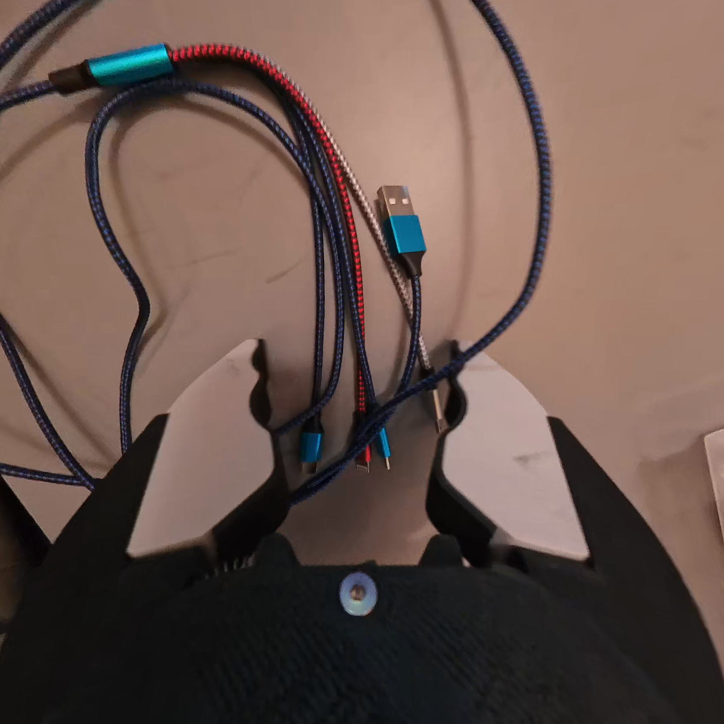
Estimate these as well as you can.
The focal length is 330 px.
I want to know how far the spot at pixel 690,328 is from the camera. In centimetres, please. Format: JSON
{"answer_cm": 14.8}
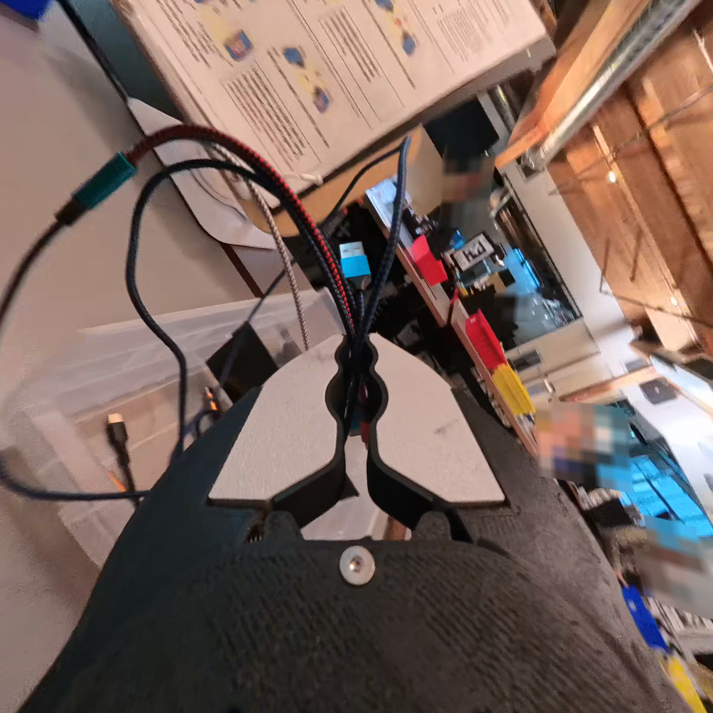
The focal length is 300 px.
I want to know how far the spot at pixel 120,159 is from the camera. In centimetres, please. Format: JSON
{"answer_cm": 12.0}
